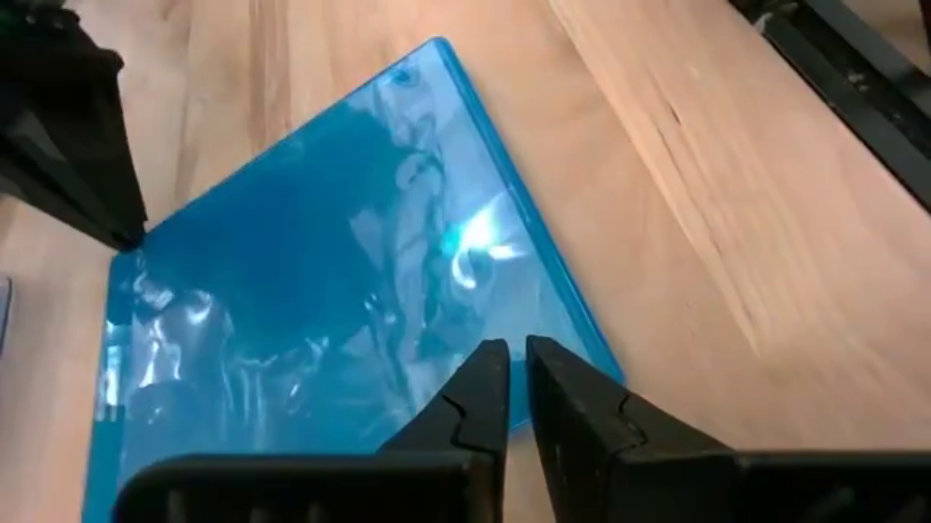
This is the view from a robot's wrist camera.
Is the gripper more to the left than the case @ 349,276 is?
No
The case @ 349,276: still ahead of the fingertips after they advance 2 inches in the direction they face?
Yes
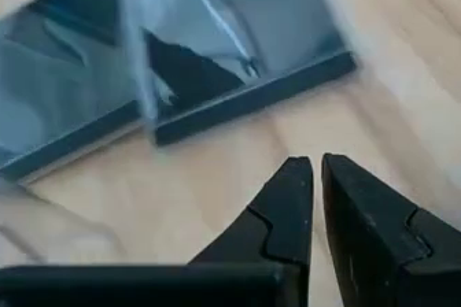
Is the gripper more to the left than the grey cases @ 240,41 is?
No
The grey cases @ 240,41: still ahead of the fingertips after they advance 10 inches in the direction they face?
No
